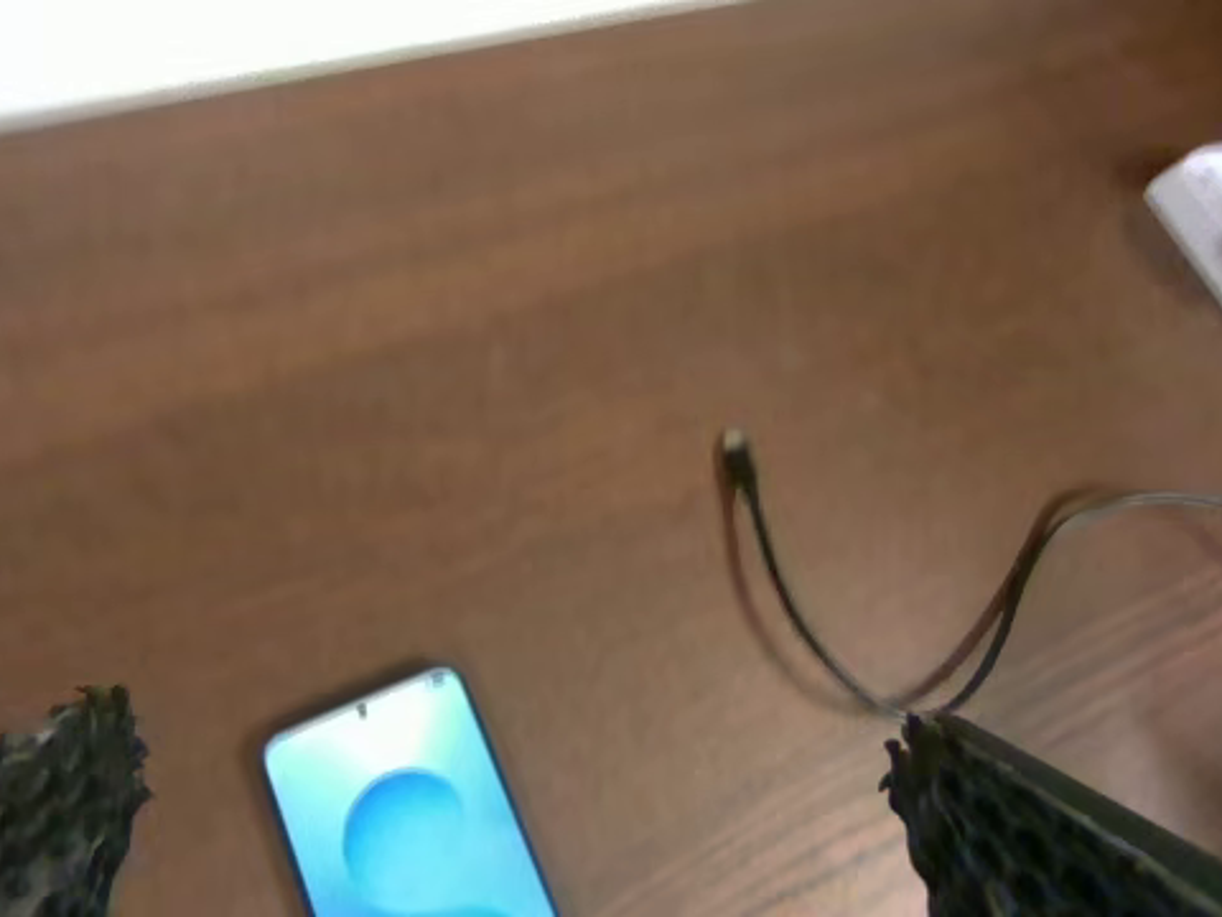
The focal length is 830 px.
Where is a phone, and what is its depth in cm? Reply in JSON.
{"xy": [406, 831], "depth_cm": 28.2}
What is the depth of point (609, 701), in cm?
32.0
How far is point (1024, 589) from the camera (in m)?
0.380
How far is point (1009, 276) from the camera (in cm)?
45.1
